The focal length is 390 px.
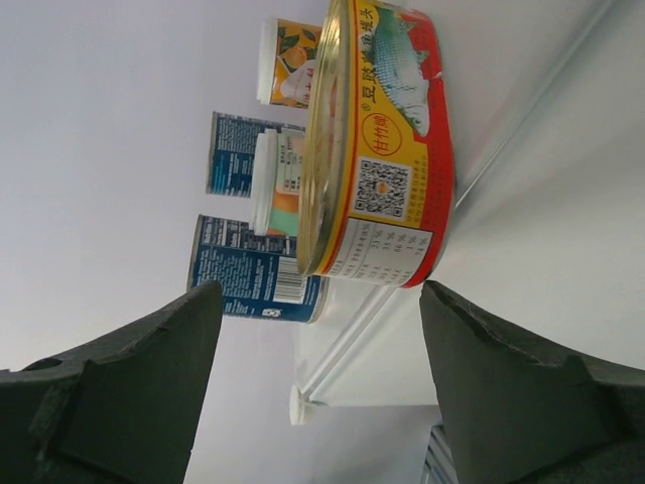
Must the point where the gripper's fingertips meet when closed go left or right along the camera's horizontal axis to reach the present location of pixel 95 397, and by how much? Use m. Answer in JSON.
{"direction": "left", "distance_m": 0.038}

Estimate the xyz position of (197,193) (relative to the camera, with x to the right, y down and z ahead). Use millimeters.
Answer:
(-171, -65, 522)

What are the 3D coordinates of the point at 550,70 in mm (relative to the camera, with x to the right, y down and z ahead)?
(56, -43, 98)

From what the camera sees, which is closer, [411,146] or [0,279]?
[411,146]

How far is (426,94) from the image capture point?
0.138 meters

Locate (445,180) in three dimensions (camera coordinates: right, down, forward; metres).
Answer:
(0.040, -0.020, 0.132)

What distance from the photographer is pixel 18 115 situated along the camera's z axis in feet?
1.504

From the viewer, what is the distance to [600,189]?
13.1cm

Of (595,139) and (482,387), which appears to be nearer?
(482,387)

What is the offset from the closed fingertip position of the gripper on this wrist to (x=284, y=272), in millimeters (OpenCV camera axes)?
(-31, 8, 168)

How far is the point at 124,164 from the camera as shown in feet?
1.625

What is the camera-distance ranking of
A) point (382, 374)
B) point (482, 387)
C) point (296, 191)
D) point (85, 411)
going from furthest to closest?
point (382, 374) > point (296, 191) > point (482, 387) > point (85, 411)

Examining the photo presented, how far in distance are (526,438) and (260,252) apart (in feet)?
0.862

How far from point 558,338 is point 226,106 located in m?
0.443

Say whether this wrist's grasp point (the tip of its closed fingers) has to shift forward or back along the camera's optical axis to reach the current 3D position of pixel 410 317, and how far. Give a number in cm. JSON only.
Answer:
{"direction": "forward", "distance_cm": 6.0}

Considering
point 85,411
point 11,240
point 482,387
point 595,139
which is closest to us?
point 85,411

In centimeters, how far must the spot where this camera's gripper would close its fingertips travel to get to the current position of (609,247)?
12.2

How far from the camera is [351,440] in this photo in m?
0.678

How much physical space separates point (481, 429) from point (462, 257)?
0.084 meters

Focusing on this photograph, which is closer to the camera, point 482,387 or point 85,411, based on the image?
point 85,411

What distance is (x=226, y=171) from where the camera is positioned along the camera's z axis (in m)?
0.379

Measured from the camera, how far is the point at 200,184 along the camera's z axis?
1.705ft

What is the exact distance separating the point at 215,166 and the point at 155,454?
31.7cm

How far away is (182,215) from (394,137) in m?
0.451

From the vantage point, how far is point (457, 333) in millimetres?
104

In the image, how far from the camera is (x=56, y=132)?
471 mm

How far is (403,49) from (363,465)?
0.728m
